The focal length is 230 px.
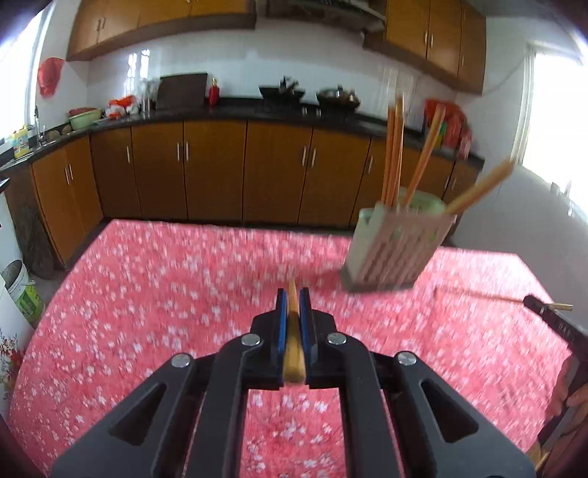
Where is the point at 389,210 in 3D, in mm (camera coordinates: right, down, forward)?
(105, -31, 232)

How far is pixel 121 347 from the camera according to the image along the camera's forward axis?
18.0 cm

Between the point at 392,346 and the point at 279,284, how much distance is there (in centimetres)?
17.4

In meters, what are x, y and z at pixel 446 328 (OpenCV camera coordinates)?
(0.235, 0.137, 0.271)

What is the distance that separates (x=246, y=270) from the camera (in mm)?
324

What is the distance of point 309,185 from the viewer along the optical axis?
140.8cm

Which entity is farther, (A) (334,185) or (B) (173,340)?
(A) (334,185)

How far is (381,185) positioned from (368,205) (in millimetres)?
170

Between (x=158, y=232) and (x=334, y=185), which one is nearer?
(x=158, y=232)

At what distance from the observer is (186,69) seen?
1.267 metres

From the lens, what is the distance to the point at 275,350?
7.6 cm

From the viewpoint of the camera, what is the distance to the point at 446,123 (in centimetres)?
145.2

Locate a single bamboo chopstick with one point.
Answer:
(293,339)

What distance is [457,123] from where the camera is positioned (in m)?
1.358

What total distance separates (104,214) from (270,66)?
1.709m

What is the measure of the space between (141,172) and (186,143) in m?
0.382

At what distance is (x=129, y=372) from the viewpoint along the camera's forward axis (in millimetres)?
161

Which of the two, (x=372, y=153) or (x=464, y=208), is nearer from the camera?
(x=464, y=208)
